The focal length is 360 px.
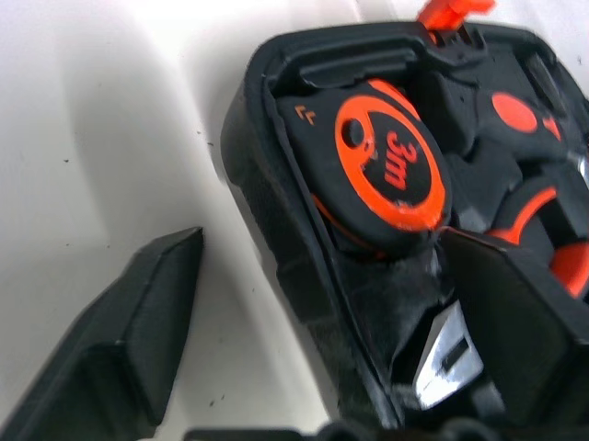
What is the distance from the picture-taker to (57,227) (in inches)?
3.47

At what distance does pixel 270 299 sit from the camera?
0.343 ft

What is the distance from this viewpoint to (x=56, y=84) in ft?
0.317

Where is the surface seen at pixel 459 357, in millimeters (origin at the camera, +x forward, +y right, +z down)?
(101, 46, 38)

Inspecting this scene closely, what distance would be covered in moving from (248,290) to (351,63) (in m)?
0.079

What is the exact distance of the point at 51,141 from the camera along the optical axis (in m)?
0.093

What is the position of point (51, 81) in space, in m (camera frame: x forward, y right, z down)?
(0.096, -0.065, -0.038)

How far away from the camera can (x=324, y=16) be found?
151mm

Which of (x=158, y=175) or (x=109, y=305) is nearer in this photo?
(x=109, y=305)

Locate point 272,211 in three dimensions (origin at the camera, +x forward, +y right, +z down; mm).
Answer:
(93, -5, -3)

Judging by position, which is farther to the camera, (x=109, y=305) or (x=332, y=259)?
(x=332, y=259)

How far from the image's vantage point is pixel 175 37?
11.5 centimetres

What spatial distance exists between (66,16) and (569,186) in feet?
0.622

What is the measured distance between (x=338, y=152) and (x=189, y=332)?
0.061m

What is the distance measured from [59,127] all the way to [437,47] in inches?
5.27

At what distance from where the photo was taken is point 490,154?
0.139 meters

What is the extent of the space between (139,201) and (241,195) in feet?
0.093

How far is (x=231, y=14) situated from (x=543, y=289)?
4.94 inches

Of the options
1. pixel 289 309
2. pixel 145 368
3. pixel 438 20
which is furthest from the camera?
pixel 438 20

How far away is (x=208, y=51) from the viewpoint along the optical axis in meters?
0.119

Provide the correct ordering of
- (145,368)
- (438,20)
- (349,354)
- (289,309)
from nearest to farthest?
(145,368), (349,354), (289,309), (438,20)

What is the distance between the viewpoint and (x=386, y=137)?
0.110 meters

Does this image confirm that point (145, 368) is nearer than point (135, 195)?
Yes
